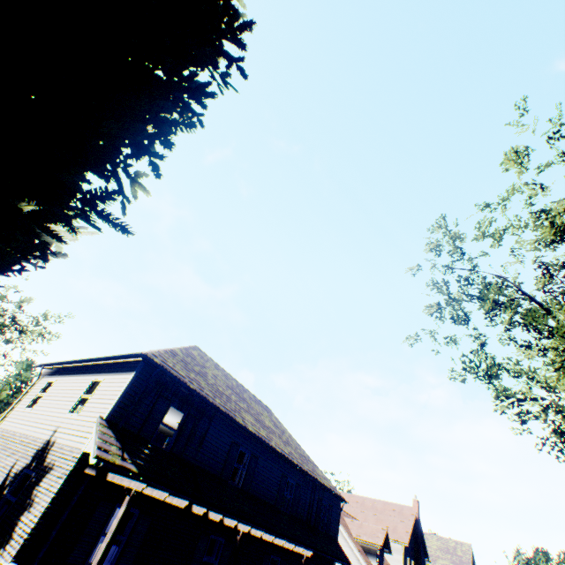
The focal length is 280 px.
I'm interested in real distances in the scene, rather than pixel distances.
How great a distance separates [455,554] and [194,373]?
183ft

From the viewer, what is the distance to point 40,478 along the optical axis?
932 centimetres

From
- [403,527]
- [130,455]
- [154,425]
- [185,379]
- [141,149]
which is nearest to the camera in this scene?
[141,149]

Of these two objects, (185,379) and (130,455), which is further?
(185,379)

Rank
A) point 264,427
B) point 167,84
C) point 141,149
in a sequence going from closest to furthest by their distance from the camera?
point 141,149
point 167,84
point 264,427

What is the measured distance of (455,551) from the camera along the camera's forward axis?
143 ft

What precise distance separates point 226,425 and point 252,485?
3778 millimetres

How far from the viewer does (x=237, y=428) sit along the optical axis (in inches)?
579

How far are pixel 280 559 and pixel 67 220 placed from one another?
67.9 feet

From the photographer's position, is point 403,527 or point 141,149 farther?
point 403,527

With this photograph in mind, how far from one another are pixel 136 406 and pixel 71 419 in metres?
2.66

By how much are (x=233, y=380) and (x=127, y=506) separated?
14167mm

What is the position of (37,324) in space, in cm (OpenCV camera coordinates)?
(-3607, 617, 4159)

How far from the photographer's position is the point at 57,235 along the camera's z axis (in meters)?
1.70

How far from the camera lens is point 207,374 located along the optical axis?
16.3 meters

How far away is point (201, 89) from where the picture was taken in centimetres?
238

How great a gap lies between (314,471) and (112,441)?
16046 millimetres

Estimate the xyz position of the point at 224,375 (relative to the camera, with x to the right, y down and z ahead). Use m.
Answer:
(-4.09, 6.59, 19.98)

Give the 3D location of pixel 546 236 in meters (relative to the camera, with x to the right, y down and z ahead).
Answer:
(12.67, -2.23, 13.59)

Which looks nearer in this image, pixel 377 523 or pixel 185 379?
pixel 185 379

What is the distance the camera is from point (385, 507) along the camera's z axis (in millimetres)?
37688

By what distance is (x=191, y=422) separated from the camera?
12523 mm

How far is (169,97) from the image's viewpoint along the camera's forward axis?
92.4 inches
